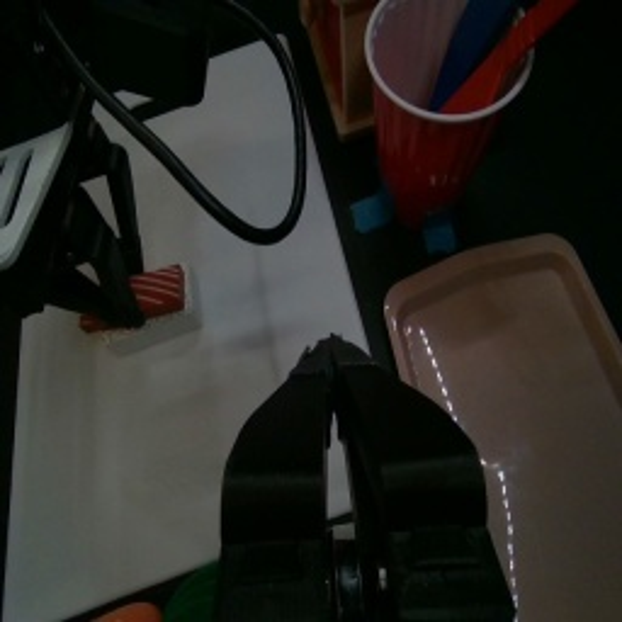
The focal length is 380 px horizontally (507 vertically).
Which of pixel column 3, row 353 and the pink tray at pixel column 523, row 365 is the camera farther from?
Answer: pixel column 3, row 353
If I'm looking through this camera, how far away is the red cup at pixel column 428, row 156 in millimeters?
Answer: 231
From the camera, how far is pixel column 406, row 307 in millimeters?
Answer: 275
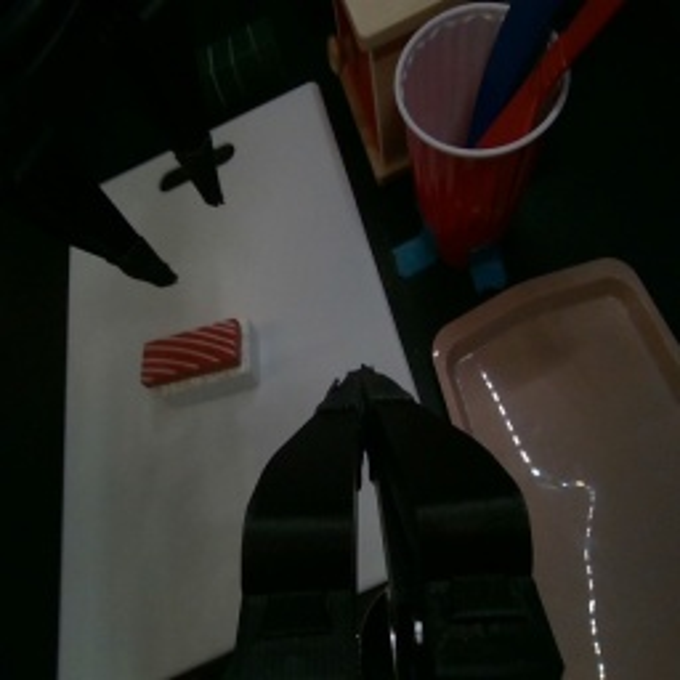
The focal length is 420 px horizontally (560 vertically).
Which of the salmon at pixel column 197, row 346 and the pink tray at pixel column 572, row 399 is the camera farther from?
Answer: salmon
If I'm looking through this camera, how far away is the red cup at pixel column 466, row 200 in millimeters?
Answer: 249
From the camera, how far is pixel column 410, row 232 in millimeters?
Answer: 337
